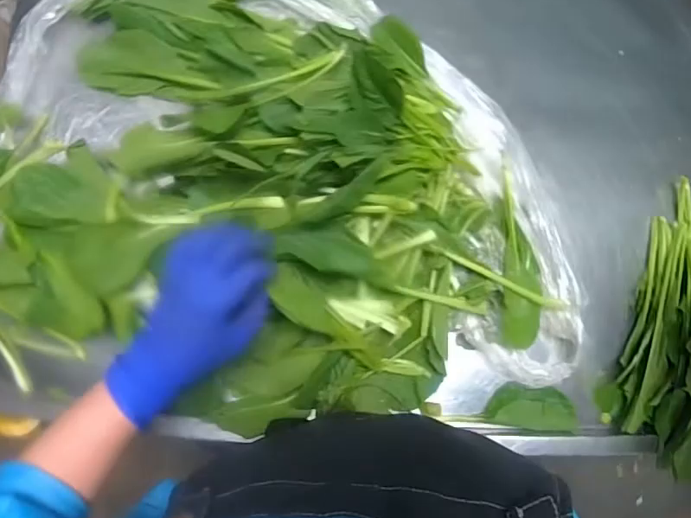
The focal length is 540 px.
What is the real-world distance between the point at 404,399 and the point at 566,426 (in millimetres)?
188

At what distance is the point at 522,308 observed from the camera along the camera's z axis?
0.512 metres

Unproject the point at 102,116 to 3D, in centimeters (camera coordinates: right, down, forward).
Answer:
(-27.0, -17.2, 55.5)

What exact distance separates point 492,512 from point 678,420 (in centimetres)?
36.3

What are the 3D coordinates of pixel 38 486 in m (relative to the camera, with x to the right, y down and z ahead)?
(-0.204, 0.154, 0.294)

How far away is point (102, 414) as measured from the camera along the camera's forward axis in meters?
0.348

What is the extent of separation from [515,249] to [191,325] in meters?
0.329

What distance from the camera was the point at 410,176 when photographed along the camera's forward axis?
51.3cm

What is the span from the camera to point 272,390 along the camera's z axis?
496 millimetres

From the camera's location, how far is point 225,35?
0.535 m

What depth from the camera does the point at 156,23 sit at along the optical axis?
1.706 feet

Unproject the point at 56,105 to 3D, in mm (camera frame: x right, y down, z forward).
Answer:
(-330, -195, 551)

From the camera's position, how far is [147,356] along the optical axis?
0.358 meters

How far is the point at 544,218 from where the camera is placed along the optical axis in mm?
534

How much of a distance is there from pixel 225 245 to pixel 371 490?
0.204m

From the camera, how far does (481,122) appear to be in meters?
0.561
